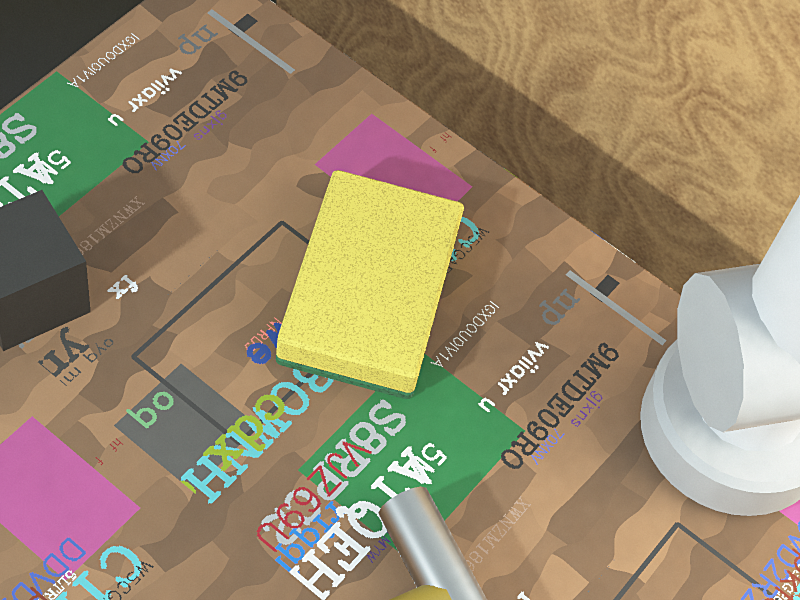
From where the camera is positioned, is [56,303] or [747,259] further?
[747,259]

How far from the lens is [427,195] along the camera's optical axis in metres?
0.885

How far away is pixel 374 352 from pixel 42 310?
0.167m

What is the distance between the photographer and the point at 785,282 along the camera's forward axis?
710mm

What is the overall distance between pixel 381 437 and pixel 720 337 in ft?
0.600

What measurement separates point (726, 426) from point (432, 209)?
20.8 centimetres

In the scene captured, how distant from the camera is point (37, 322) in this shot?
0.832 m

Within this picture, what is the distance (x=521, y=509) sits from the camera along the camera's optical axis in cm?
82.2

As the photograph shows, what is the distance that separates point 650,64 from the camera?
0.929 meters

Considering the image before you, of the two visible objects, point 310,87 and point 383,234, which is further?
point 310,87

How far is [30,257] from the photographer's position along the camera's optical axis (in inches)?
31.88

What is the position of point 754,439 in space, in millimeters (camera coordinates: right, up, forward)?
(173, -68, 804)

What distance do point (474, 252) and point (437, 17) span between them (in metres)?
0.199

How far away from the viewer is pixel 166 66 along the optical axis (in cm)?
94.3

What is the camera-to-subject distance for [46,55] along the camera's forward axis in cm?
202.6

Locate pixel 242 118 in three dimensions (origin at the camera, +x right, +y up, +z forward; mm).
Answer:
(-89, 102, 930)
